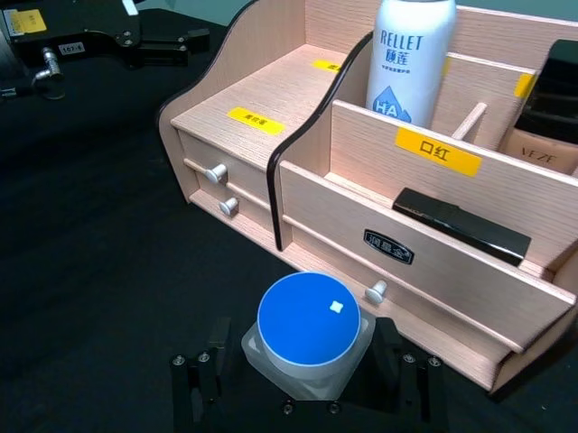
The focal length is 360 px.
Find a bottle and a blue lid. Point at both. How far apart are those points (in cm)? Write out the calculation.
Bottle: at (414, 29), depth ~ 18.6 cm
Blue lid: at (308, 316), depth ~ 18.4 cm
Offset in the image plane ~ 16.1 cm
Depth offset = 18.6 - 18.4 = 0.2 cm
Distance = sqrt(offset in the image plane**2 + depth offset**2) = sqrt(16.1**2 + 0.2**2) = 16.1 cm
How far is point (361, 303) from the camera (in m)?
0.242
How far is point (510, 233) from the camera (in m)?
0.200
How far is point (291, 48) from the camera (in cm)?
34.2
